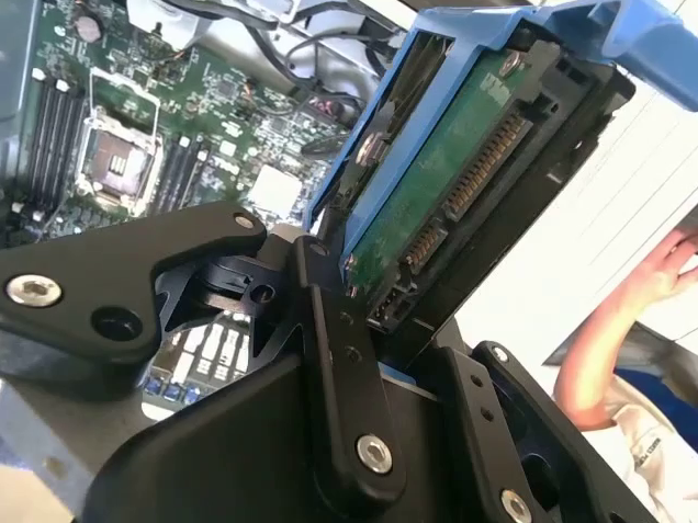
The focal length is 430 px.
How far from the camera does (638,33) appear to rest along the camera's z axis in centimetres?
6.8

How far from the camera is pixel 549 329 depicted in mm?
606

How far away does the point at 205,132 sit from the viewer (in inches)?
17.14

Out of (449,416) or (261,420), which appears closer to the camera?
(261,420)

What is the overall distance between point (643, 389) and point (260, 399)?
1.126 m

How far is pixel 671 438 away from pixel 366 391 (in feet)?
3.295

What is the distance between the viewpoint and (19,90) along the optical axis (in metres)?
0.403

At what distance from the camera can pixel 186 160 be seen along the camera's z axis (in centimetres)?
44.8

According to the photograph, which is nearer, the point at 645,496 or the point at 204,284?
the point at 204,284

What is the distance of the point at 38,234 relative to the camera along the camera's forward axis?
483 millimetres

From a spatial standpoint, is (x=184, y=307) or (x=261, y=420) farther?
(x=184, y=307)

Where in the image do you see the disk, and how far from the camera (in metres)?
[458,185], 0.092 metres

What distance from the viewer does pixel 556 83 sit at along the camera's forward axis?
80mm

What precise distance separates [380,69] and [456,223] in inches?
10.81

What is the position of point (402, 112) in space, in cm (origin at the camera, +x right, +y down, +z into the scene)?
(1.6, -4.5, 12.9)

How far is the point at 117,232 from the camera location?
0.080 metres

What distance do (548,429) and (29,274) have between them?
10.2 centimetres

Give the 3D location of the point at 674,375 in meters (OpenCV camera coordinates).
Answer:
(0.776, 0.272, 1.020)
